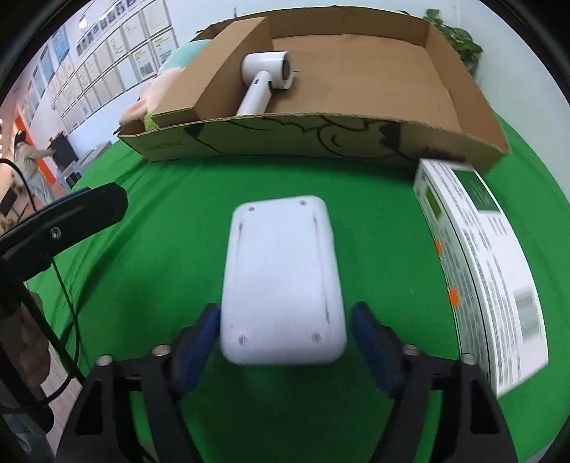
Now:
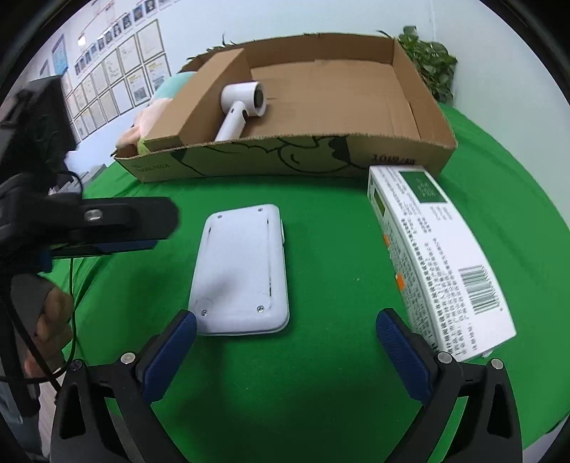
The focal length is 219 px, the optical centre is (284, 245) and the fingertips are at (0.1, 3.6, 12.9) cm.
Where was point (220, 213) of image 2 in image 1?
[252, 204]
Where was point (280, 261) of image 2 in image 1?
[334, 272]
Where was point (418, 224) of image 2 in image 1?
[480, 238]
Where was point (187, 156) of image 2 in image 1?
[205, 132]
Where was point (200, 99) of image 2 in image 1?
[219, 68]
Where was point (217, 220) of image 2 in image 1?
[249, 214]
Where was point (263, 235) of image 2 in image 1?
[311, 238]
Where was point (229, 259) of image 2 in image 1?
[270, 267]
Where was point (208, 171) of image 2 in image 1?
[229, 149]
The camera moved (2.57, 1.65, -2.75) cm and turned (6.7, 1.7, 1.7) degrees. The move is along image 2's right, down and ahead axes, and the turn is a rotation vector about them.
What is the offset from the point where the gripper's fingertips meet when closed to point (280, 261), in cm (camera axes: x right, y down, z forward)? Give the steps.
Match in image 1: (334, 272)
Lens distortion: small
Corrected for the turn = (334, 272) rotated by (-6.7, -1.7, -1.7) degrees = (329, 297)
Parallax in x = 329 − 280 = 49 px
Pixels from centre = 329 − 284 = 45 px
Depth = (focal length × move right − pixels from centre × move ahead) ÷ parallax = (219 × 2.57 − 45 × (-2.75)) ÷ 49 = (562.83 − (-123.75)) ÷ 49 = 686.58 ÷ 49 = 14.0 cm
Right of the camera = (x − centre x) × depth ÷ focal length = (280 − 284) × 14.0 ÷ 219 = -0.3 cm
Down from the camera = (y − centre y) × depth ÷ focal length = (261 − 245) × 14.0 ÷ 219 = 1.0 cm
Offset = (right, down, depth) − fingertips = (-0.3, 1.0, 14.0) − (0.1, 3.6, 12.9) = (-0.4, -2.6, 1.1) cm
Is that point where the fingertips would close? no
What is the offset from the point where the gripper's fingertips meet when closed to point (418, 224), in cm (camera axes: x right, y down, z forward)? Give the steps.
Match in image 1: (480, 238)
Lens distortion: too large to triangulate
Depth by eye ≈ 12.0 cm
Right of the camera ≈ 8.5 cm
Down from the camera ≈ -1.3 cm
Offset = (right, down, depth) − fingertips = (8.5, -1.3, 12.0) − (0.1, 3.6, 12.9) = (8.4, -4.9, -0.9) cm
Is that point where the fingertips would close? no
